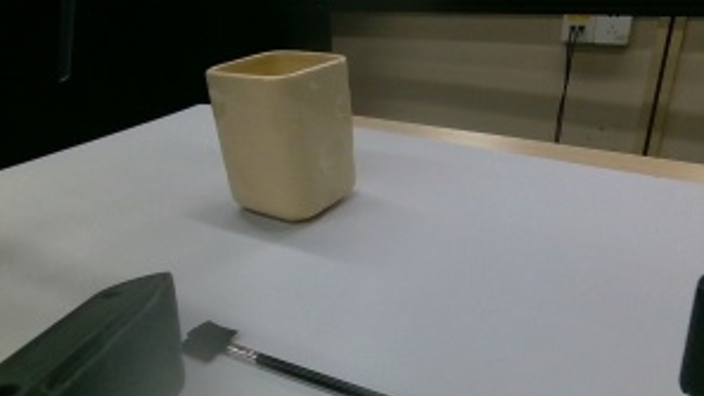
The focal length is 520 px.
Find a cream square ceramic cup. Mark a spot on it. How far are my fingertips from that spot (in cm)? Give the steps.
Where the fingertips would meet: at (424, 294), depth ≈ 11.2 cm
Cream square ceramic cup: at (280, 105), depth ≈ 34.2 cm
Ahead = object depth − fingertip depth = 34.2 − 11.2 = 23.0 cm
Right of the fingertips ≈ -7.7 cm
Down from the fingertips ≈ -10.9 cm
Distance = √(ahead² + right² + down²) = √(23.0² + (-7.7)² + (-10.9)²) = 26.6 cm
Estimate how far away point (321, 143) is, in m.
0.372
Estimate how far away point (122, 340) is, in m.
0.070
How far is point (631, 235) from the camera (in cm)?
34.6
